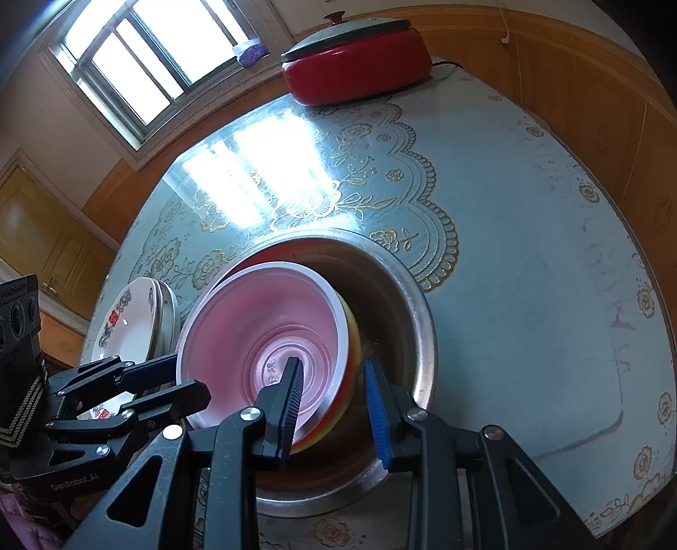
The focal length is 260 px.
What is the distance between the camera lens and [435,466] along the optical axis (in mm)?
53

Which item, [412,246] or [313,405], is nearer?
[313,405]

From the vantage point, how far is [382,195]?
0.245 m

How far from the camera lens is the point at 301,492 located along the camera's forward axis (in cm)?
9.9

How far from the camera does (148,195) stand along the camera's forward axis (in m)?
1.592

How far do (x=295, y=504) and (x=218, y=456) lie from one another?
67 mm

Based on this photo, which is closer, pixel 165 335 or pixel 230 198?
pixel 165 335

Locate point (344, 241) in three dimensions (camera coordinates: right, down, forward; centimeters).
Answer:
(0.7, -3.3, 15.6)

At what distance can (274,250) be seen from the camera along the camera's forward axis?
179 mm

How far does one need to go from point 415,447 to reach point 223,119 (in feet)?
5.454

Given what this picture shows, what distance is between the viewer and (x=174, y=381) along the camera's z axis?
0.164 metres

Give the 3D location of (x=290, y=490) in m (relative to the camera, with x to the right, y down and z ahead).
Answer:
(-0.022, 0.099, 0.103)

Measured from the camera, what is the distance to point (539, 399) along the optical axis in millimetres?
115

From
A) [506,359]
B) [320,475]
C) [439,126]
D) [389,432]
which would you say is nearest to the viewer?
[389,432]

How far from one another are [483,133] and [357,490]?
0.371 meters

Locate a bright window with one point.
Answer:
(144, 59)

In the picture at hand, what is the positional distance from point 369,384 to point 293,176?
30.8 centimetres

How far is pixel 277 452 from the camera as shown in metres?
0.065
